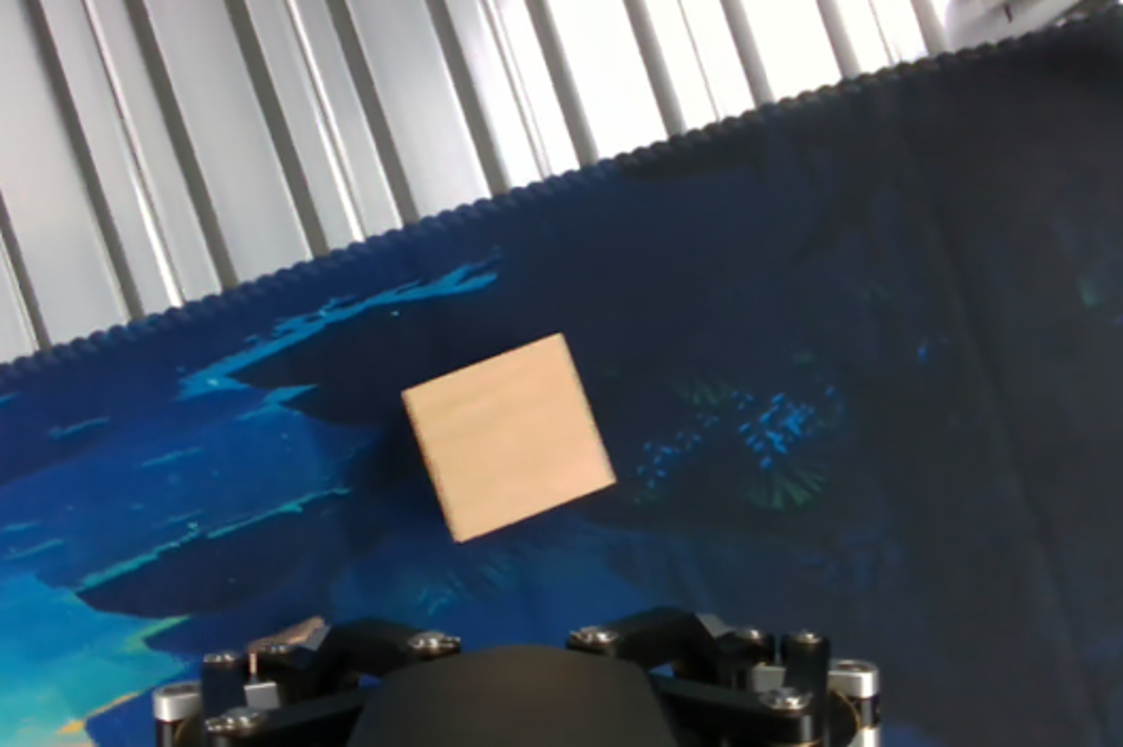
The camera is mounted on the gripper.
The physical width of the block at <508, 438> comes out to 0.063 meters.
